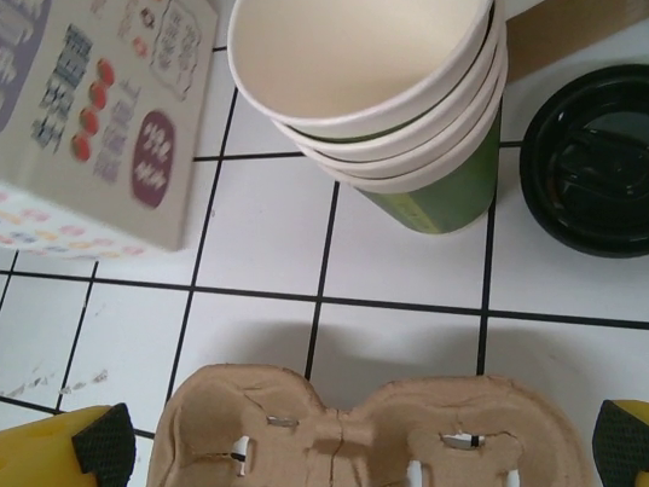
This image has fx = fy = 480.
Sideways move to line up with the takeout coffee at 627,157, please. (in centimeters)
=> 13.2cm to the right.
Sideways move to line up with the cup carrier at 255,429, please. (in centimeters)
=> 6.0cm to the left.
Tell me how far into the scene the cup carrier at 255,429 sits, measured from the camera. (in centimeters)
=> 28.3cm.
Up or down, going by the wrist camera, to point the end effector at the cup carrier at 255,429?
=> Down.
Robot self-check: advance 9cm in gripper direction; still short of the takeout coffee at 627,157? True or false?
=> True.
